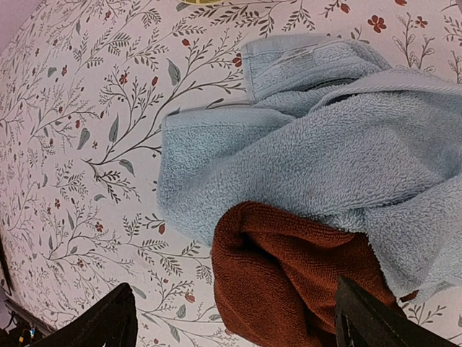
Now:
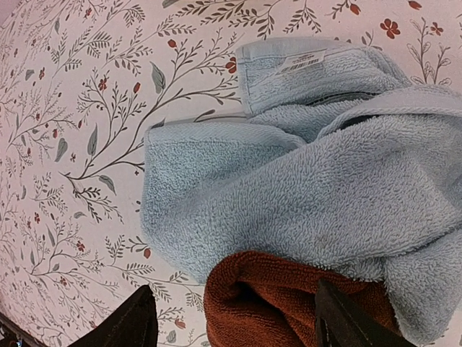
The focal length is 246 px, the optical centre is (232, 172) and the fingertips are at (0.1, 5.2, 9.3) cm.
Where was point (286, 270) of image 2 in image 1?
[280, 217]
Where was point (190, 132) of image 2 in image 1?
[202, 118]
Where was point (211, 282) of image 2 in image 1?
[218, 228]
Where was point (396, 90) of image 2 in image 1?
[374, 74]
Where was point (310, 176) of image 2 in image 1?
[299, 142]
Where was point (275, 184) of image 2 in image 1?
[270, 150]
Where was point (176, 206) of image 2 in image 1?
[189, 182]
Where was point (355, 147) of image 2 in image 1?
[336, 119]
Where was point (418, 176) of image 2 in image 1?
[394, 144]
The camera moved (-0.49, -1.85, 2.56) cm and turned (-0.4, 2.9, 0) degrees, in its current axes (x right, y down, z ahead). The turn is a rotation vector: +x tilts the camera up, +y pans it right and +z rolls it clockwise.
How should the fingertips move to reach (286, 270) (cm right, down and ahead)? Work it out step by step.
Match in image 1: (280, 217)
Lens distortion: too large to triangulate
Estimated depth ≈ 9.4 cm
Right of the camera ≈ 2.2 cm
Down from the camera ≈ 4.1 cm
Offset = (right, down, depth) − fingertips = (2.2, 4.1, 9.4) − (0.1, 5.2, 9.3) = (2.1, -1.1, 0.1) cm
Between the fingers? maybe
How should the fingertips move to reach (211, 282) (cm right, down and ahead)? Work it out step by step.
Match in image 1: (218, 228)
Lens distortion: too large to triangulate
Estimated depth ≈ 10.3 cm
Right of the camera ≈ -0.9 cm
Down from the camera ≈ 4.9 cm
Offset = (right, down, depth) − fingertips = (-0.9, 4.9, 10.3) − (0.1, 5.2, 9.3) = (-1.0, -0.3, 1.0) cm
Between the fingers? maybe
